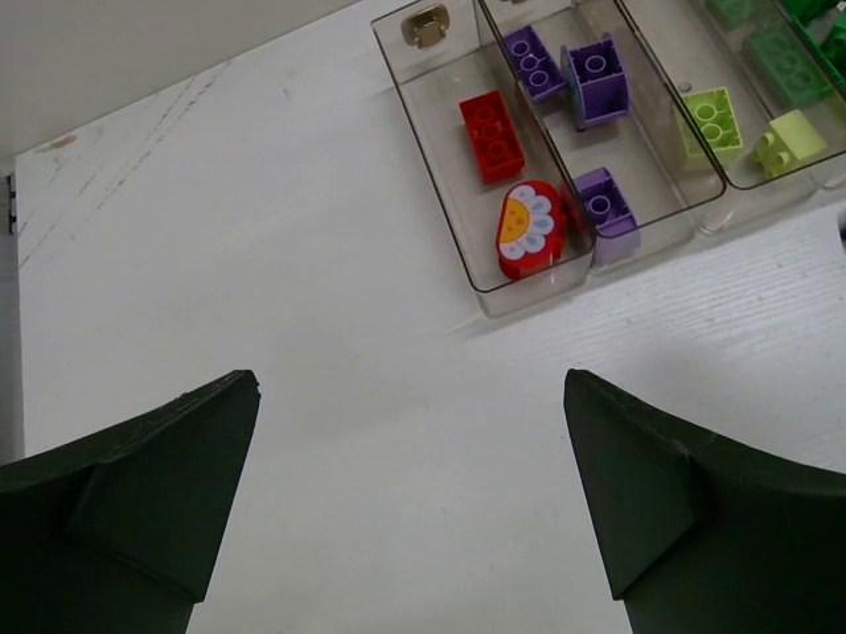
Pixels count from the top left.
Query: If the image is covered over from the top downward, is the purple block near (617, 237) hidden before the purple lego near (545, 79)?
Result: no
Query: Suppose the picture is mirrored top-to-bottom. Is the yellow-green brick near (791, 141) then to the right or left of the purple block near (617, 237)?
Result: right
Query: Printed on a clear overhead transparency and flipped over, which side of the yellow-green brick near (791, 141) would the purple lego near (545, 79) show up on, left or right?
Result: right
Query: A horizontal line sweeps up the photo from the bottom edge. Which of the purple block near (617, 237) or the purple lego near (545, 79) does it touch first?
Result: the purple block
